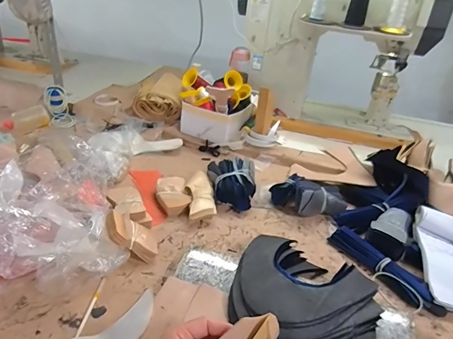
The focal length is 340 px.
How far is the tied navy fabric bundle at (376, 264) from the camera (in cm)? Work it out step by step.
Endpoints: (336, 231), (445, 315)
True span ≈ 26.1 cm
Span in the image = sqrt((445 - 336)^2 + (315 - 231)^2) = 138 px
Distance from the camera = focal length * true span / span in the image = 340 * 26.1 / 138 = 64.3 cm
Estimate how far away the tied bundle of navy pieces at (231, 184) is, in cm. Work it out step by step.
Endpoints: (235, 157), (236, 211)
True span ≈ 12.8 cm
Span in the image = sqrt((236 - 235)^2 + (211 - 157)^2) = 54 px
Distance from the camera = focal length * true span / span in the image = 340 * 12.8 / 54 = 80.6 cm
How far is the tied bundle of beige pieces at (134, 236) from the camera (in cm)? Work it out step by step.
Endpoints: (106, 218), (157, 253)
True span ≈ 11.5 cm
Span in the image = sqrt((157 - 106)^2 + (253 - 218)^2) = 62 px
Distance from the camera = focal length * true span / span in the image = 340 * 11.5 / 62 = 63.1 cm
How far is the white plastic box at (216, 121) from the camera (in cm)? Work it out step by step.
Endpoints: (181, 110), (254, 112)
True span ≈ 22.1 cm
Span in the image = sqrt((254 - 181)^2 + (112 - 110)^2) = 73 px
Distance from the camera = focal length * true span / span in the image = 340 * 22.1 / 73 = 102.9 cm
